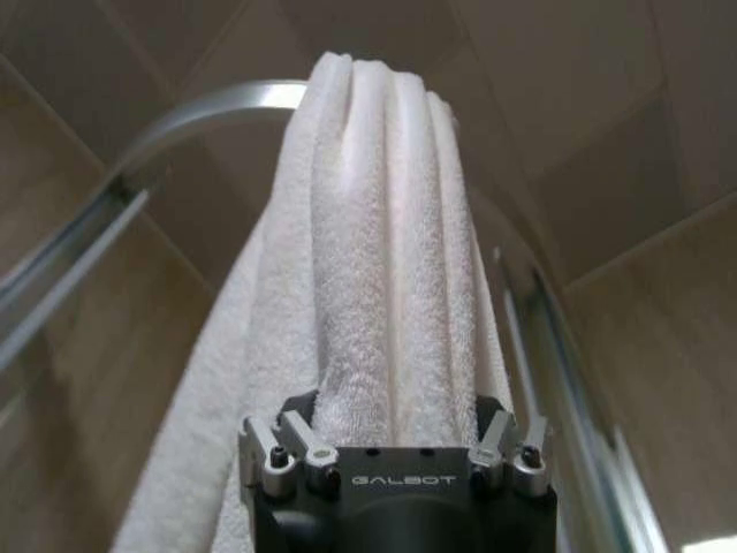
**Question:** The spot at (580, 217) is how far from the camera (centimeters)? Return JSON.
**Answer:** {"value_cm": 94.1}

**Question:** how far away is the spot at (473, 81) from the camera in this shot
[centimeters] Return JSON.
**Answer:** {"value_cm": 80.8}

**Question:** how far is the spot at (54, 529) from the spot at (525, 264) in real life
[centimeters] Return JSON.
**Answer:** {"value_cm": 89.9}

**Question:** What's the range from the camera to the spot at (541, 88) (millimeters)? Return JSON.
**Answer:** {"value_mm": 805}

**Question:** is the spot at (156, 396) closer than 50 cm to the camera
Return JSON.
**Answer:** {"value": false}

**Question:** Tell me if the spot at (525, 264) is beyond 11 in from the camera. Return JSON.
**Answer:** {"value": true}

